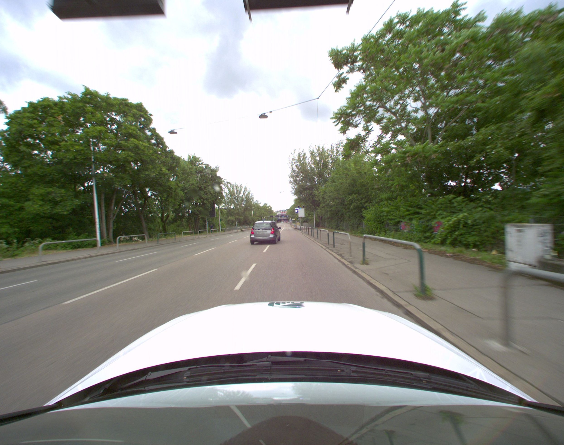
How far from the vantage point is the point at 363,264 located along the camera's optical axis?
6839 mm

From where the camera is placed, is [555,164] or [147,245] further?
[147,245]

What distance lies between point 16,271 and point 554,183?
59.5ft

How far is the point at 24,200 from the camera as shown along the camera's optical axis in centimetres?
1630

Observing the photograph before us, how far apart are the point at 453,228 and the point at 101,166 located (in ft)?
73.1

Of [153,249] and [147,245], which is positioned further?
[147,245]

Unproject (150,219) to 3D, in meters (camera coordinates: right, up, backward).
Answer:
(-16.97, 0.43, -28.28)

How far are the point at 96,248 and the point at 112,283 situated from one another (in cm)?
1346

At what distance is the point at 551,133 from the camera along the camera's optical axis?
5.38 metres

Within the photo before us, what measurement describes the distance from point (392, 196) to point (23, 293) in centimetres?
1901

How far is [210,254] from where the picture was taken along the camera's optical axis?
10292 mm

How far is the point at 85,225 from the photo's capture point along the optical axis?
2056cm

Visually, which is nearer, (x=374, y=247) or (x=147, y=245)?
(x=374, y=247)

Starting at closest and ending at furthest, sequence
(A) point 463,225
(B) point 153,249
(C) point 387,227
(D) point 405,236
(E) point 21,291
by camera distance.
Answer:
(E) point 21,291, (A) point 463,225, (D) point 405,236, (B) point 153,249, (C) point 387,227

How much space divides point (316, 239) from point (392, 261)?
9.68 metres

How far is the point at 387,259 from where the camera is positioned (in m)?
7.56

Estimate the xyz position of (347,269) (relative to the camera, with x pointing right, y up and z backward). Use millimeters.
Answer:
(2024, -1420, -6784)

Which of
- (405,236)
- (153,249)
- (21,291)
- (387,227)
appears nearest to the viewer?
(21,291)

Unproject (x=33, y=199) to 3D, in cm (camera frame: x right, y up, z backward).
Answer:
(-1782, 164, -1579)

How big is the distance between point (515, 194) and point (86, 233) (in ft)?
83.0

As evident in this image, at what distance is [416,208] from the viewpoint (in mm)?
12479

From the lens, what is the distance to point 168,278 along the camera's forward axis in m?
6.11

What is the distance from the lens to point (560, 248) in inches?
223
